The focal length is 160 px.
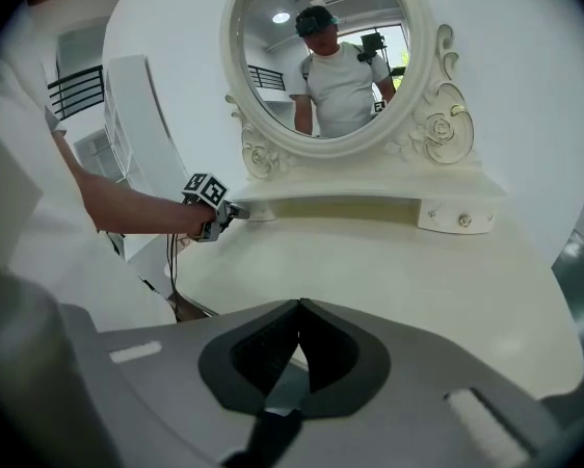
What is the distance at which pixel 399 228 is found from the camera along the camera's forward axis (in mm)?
307

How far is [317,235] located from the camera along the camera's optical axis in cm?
38.1

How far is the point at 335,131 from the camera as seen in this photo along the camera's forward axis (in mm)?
357

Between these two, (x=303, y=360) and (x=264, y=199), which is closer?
(x=303, y=360)

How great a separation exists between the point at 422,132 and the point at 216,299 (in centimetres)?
58.5

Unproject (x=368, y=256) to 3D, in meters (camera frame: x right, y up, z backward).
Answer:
(0.147, -0.044, -0.282)

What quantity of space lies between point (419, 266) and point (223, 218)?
1.428 feet

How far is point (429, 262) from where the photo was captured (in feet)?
0.719

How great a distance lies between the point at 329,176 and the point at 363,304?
1.119ft

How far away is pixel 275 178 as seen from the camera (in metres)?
0.529

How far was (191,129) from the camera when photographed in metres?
0.690

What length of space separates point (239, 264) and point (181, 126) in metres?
0.937

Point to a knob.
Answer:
(463, 219)

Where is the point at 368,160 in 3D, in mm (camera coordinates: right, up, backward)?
(192, 185, -346)

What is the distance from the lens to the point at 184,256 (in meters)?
0.504

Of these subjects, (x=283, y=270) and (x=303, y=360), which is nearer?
(x=303, y=360)

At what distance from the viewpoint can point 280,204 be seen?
1.627 feet

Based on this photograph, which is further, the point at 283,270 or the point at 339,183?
the point at 339,183
